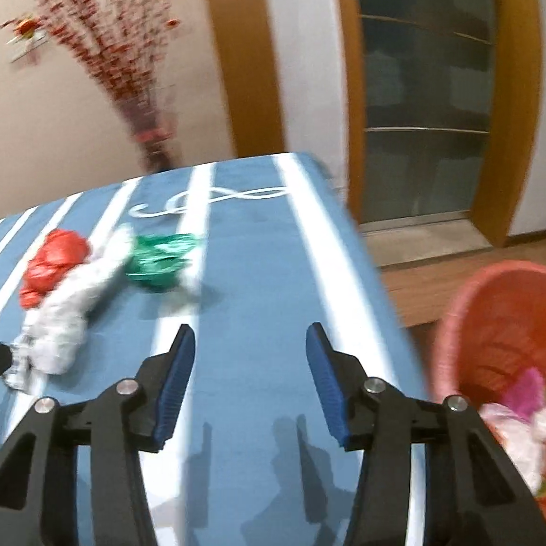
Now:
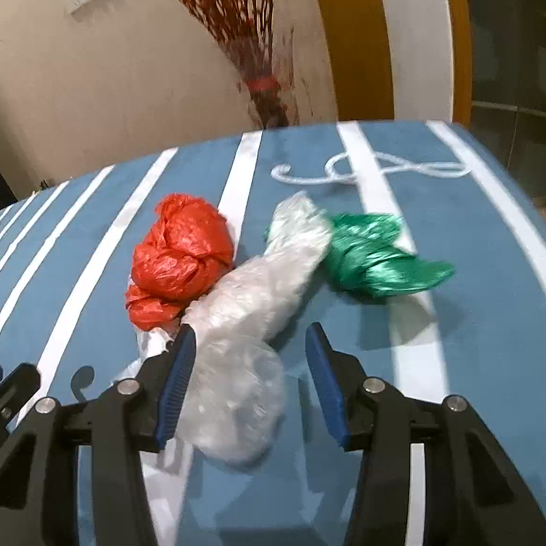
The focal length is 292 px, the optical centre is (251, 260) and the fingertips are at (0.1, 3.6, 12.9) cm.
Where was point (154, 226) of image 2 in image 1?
[39, 249]
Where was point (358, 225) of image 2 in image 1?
[166, 243]
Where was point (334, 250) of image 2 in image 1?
[131, 258]
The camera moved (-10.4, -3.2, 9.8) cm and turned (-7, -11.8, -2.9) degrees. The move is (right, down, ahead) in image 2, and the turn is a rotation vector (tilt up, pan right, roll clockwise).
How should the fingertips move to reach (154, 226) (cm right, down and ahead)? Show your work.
Match in image 1: (39, 249)
Lens distortion: too large to triangulate
Depth by eye ≈ 19.2 cm
Right of the camera ≈ -6.7 cm
Down from the camera ≈ -2.3 cm
From the fingertips = (right, down, depth) - fingertips = (-6.7, -2.3, 19.2) - (0.1, 3.6, 12.9) = (-6.8, -5.9, 6.3) cm
If I closed now, would that point be between the fingertips? no
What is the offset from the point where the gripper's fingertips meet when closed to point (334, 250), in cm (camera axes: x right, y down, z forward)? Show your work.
Match in image 1: (131, 258)
Lens distortion: too large to triangulate
Depth by eye ≈ 16.9 cm
Right of the camera ≈ 5.0 cm
Down from the camera ≈ -0.6 cm
From the fingertips = (right, down, depth) - fingertips = (5.0, -0.6, 16.9) - (0.1, 3.6, 12.9) = (4.9, -4.2, 4.0) cm
If I closed now, would that point be between the fingertips? no
